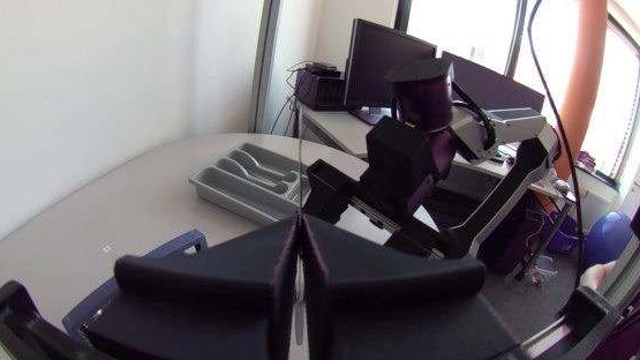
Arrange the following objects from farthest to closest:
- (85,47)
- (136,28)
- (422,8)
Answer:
(422,8) → (136,28) → (85,47)

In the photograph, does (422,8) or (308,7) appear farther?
(422,8)

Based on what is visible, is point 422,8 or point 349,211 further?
point 422,8

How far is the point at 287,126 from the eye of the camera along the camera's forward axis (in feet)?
5.453

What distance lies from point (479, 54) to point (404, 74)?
236.0 centimetres

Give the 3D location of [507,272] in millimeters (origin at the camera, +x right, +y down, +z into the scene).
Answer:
(1415, 735, 1504)

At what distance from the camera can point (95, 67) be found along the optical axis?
46.0cm

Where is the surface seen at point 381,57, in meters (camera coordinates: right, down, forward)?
(0.332, -0.634, 1.239)

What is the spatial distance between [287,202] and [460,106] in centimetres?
48.0

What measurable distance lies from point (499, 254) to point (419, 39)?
1.506 metres

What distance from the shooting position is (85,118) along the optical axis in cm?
49.0

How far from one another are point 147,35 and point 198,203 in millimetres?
553

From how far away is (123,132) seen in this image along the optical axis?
648 millimetres

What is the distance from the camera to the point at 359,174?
91.4cm

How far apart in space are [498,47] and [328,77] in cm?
174.9

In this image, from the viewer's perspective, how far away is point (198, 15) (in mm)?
758

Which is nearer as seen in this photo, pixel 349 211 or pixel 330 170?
pixel 330 170

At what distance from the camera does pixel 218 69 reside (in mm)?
1010

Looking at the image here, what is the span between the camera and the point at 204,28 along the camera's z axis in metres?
0.820

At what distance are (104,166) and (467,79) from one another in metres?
1.958

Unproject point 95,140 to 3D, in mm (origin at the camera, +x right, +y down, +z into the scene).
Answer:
(-649, -96, 545)

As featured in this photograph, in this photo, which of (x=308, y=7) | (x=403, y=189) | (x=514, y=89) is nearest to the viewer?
(x=403, y=189)

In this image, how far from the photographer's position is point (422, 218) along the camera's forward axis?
0.754m
